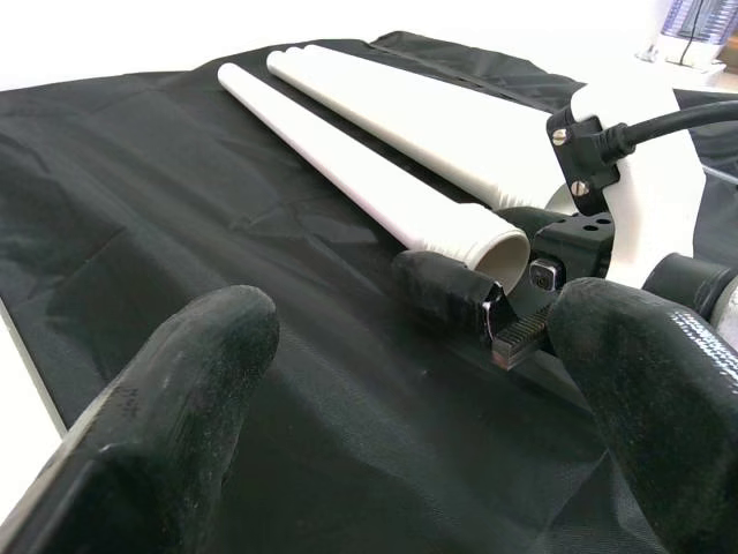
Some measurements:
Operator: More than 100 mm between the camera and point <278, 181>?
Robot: yes
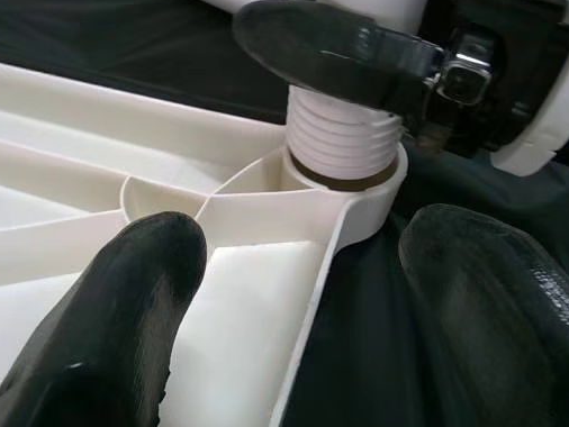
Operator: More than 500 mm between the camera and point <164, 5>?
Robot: no
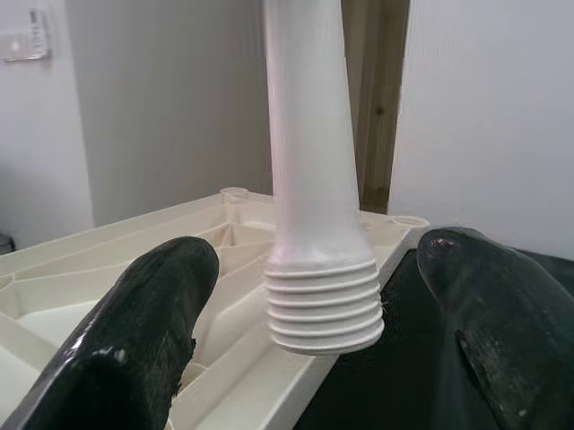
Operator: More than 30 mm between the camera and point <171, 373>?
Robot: yes
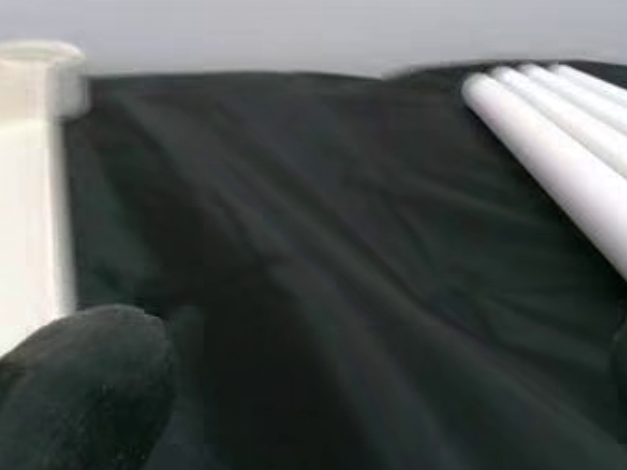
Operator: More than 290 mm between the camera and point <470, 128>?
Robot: yes
